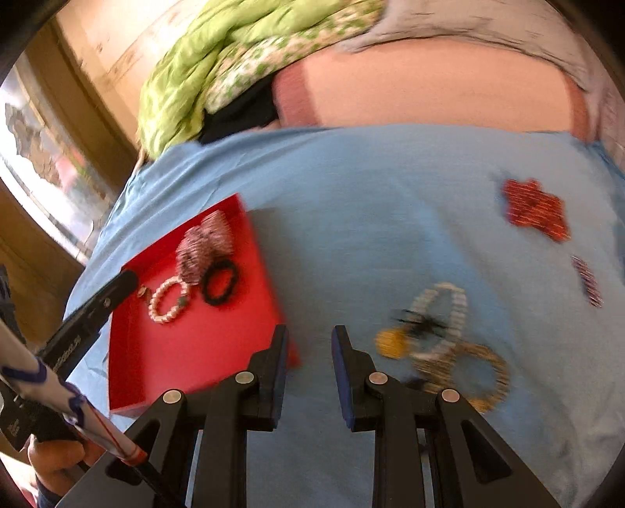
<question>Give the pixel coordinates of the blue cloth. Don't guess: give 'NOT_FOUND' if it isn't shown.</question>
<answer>(x=351, y=188)</answer>
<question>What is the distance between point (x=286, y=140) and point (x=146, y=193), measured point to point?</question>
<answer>~36.5 cm</answer>
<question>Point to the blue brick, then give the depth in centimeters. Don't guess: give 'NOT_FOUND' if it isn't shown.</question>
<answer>NOT_FOUND</answer>
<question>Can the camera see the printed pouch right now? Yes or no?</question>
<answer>no</answer>
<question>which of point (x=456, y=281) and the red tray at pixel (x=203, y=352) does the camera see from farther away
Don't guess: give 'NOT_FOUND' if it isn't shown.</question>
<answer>The red tray at pixel (x=203, y=352), by depth.</answer>
